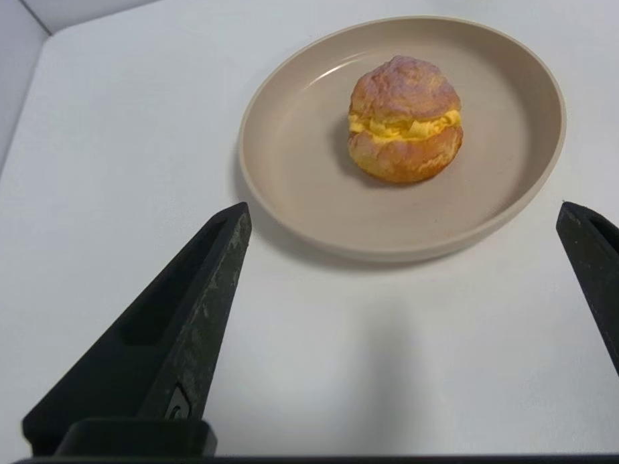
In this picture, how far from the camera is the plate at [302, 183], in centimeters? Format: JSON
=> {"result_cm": 29.4}
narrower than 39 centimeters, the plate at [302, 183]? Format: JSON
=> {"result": true}
